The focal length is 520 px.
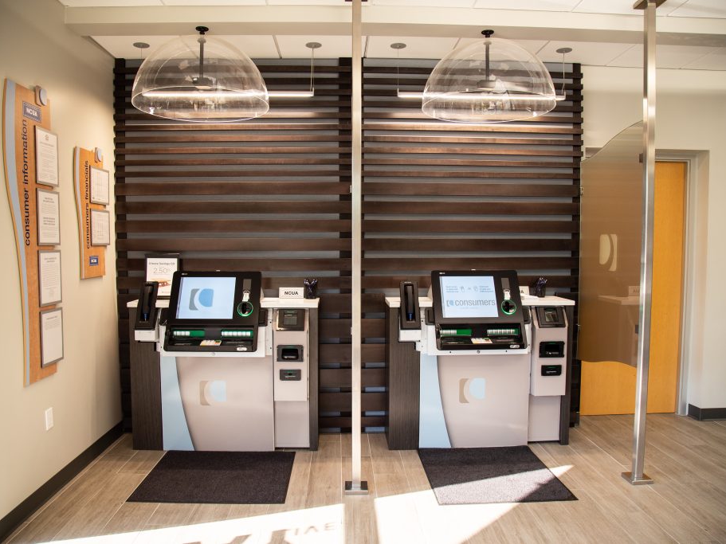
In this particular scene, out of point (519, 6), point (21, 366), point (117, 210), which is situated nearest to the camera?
point (21, 366)

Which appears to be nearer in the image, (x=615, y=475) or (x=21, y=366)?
(x=21, y=366)

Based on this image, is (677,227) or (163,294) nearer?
(163,294)

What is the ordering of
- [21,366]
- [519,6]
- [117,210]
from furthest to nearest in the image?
[117,210]
[519,6]
[21,366]

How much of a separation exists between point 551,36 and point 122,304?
13.6 ft

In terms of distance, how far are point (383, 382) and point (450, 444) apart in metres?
0.77

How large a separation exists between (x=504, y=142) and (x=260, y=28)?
7.56ft

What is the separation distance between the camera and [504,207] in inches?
185

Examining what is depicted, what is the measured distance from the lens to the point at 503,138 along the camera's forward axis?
4.72 m

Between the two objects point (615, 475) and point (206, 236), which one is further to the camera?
point (206, 236)

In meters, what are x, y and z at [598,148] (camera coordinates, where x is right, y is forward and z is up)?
(2.18, 4.86, 1.14)

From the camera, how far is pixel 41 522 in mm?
3045

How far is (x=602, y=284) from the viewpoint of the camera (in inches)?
176

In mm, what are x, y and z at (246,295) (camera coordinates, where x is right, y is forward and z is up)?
(-889, 3959, -183)

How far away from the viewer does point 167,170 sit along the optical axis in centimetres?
458

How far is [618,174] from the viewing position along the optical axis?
421cm

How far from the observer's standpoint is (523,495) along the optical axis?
11.2 ft

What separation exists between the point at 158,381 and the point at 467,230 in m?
2.88

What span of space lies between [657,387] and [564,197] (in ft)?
7.10

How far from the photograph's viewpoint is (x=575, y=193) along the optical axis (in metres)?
4.72

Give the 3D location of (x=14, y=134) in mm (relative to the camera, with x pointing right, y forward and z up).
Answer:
(-2049, 3029, 810)

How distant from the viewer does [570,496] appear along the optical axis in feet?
11.1

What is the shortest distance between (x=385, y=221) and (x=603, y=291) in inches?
76.8
